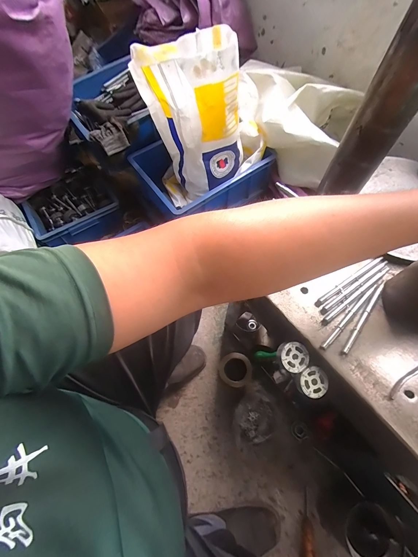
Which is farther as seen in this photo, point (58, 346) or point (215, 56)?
point (215, 56)

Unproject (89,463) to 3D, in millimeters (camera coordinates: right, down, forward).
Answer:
(-110, 170, 251)

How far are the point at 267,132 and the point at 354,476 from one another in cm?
95.5

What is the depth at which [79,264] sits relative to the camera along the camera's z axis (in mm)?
209

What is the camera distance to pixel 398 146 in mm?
856

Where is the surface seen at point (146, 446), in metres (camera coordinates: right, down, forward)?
(-0.083, 0.221, 0.359)

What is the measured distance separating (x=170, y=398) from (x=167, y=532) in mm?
511

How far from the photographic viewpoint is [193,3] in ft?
2.561

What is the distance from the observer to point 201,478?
741 mm

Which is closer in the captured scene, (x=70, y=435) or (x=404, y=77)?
(x=70, y=435)

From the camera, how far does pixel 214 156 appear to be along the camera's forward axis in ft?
2.625

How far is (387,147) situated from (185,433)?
814 millimetres

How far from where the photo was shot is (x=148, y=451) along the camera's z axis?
1.164 ft

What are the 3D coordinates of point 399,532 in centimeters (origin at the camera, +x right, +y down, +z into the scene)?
(36.7, 48.8, 52.2)

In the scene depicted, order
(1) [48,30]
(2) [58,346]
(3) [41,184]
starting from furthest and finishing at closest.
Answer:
(3) [41,184] → (1) [48,30] → (2) [58,346]

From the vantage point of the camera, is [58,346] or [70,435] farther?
[70,435]

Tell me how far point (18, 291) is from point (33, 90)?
25.48 inches

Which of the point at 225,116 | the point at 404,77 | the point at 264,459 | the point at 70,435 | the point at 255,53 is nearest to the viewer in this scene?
the point at 70,435

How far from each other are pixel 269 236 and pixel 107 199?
3.041ft

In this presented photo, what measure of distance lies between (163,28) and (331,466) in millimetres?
1353

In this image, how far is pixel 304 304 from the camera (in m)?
0.492

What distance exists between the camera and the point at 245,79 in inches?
32.27

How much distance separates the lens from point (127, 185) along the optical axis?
97.0cm
